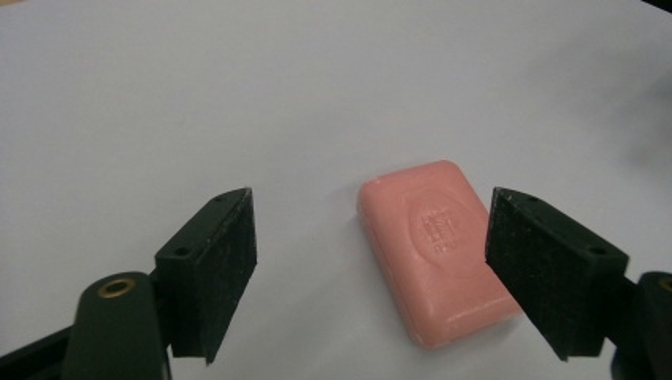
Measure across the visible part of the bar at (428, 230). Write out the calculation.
Real span ≈ 7.6 cm
Edges: (404, 169), (470, 332)
Span in pixels = √((470 − 404)² + (332 − 169)²) = 176 px
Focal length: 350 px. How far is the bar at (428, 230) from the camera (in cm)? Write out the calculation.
Depth = focal length × real span ÷ span in pixels = 350 × 7.6 ÷ 176 = 15.1 cm
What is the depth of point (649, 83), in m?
0.26
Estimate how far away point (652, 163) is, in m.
0.21
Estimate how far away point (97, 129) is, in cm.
20.7
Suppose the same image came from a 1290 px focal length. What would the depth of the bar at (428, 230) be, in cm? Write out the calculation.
Depth = focal length × real span ÷ span in pixels = 1290 × 7.6 ÷ 176 = 55.7 cm
